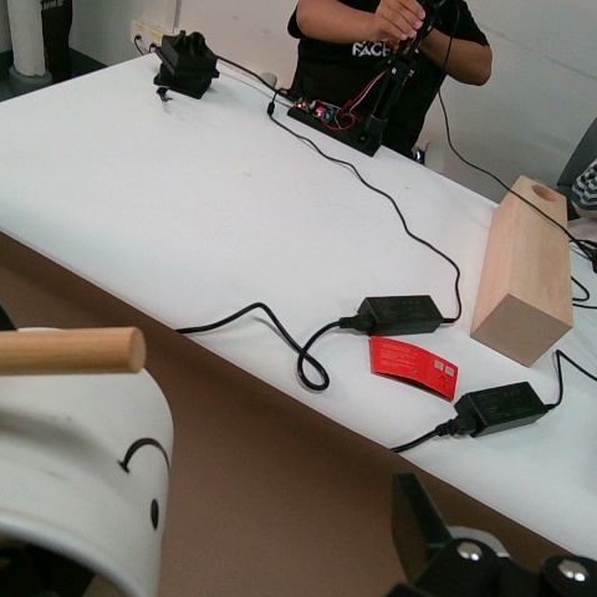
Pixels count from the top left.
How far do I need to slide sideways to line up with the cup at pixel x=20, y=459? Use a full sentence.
The left/right displacement of the cup at pixel x=20, y=459 relative to the tool tip is 2.0 inches to the left.
